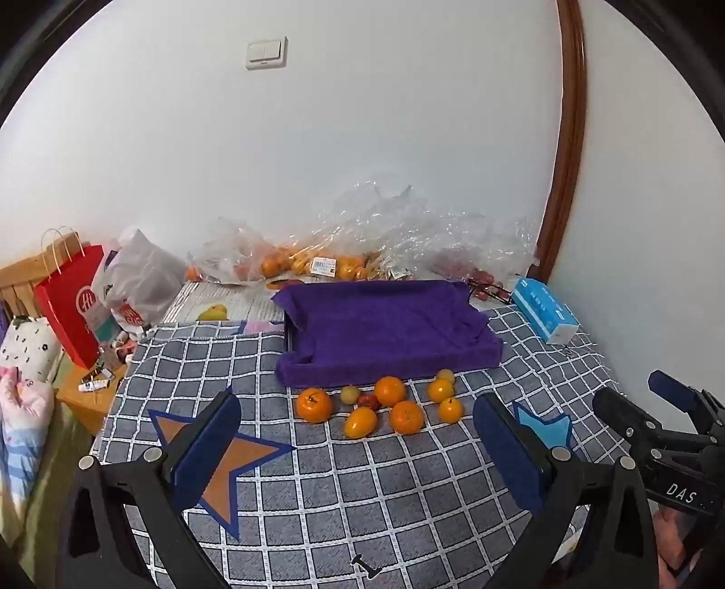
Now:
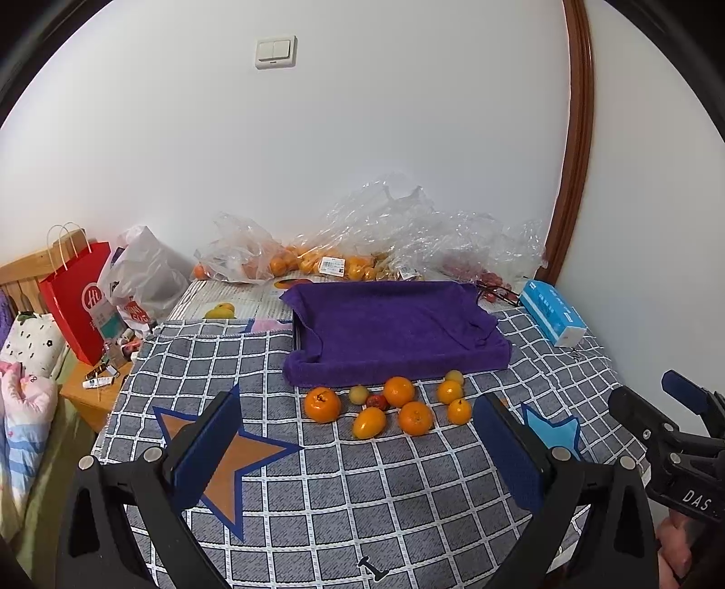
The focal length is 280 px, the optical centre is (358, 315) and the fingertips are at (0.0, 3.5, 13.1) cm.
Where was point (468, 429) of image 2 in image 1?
[459, 428]
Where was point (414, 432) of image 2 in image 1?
[405, 431]
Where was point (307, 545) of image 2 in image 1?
[301, 544]
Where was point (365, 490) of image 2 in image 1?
[357, 489]
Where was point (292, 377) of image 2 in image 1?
[285, 378]
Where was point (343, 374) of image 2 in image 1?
[336, 374]
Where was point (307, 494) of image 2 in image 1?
[300, 493]
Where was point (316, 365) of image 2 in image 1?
[308, 366]
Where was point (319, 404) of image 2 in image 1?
[310, 404]
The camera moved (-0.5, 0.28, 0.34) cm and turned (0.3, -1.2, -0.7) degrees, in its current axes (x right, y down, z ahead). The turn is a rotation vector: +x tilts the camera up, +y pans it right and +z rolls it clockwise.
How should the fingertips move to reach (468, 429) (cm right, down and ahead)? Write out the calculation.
Same point in image 1: (459, 428)
Lens distortion: too large to triangulate
Depth ≈ 31.3 cm
Right of the camera ≈ 14.0 cm
Down from the camera ≈ 14.5 cm
From the fingertips = (right, down, depth) - fingertips = (14.0, 14.5, 31.3) - (0.0, 3.5, 13.1) = (14.0, 11.0, 18.2) cm
Between the fingers? no
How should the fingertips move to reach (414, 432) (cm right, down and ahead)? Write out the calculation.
Same point in image 1: (405, 431)
Lens distortion: small
Corrected for the turn = (405, 431) rotated by (-0.3, 1.2, 0.7) degrees = (410, 434)
Disparity in x = 410 - 414 = -4 px, too small to triangulate
Depth ≈ 29.9 cm
Right of the camera ≈ 6.5 cm
Down from the camera ≈ 13.5 cm
From the fingertips = (right, down, depth) - fingertips = (6.5, 13.5, 29.9) - (0.0, 3.5, 13.1) = (6.5, 10.0, 16.8) cm
Between the fingers? no
